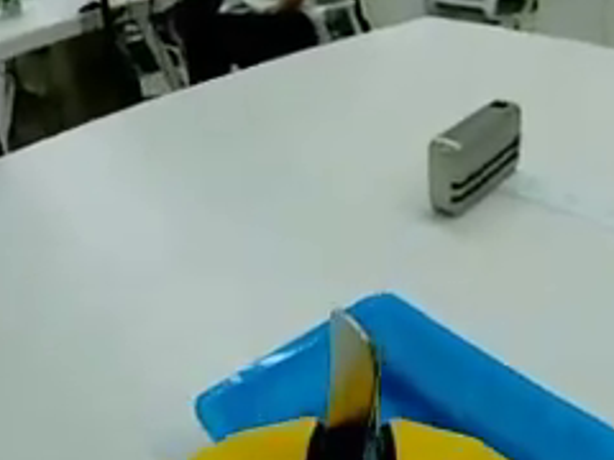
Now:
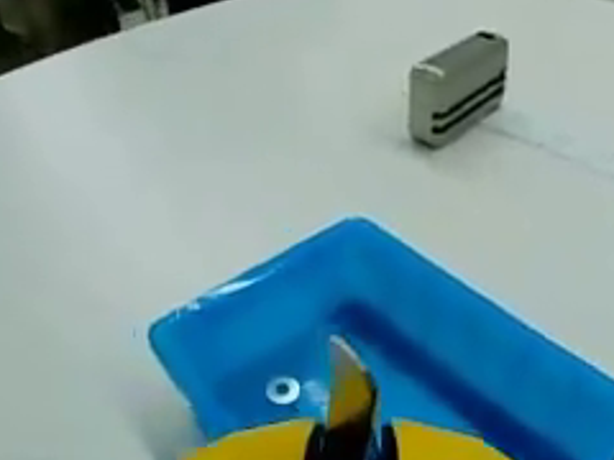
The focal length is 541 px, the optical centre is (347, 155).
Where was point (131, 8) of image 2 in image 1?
[151, 70]
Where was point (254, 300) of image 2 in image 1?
[292, 371]
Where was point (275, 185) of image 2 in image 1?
[303, 257]
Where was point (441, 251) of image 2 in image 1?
[462, 317]
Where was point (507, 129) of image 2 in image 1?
[523, 192]
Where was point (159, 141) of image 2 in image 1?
[191, 215]
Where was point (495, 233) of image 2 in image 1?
[512, 297]
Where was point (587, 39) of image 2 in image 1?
[598, 94]
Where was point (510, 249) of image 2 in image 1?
[526, 311]
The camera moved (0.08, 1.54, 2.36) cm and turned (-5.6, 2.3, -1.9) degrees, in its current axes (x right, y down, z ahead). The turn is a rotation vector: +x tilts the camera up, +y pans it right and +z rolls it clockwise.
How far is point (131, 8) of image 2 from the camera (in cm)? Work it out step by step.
Match in image 1: (151, 70)
Lens distortion: too large to triangulate
Depth ≈ 223.8 cm
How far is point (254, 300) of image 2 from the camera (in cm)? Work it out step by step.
Match in image 1: (292, 371)
Lens distortion: too large to triangulate
Depth ≈ 23.6 cm
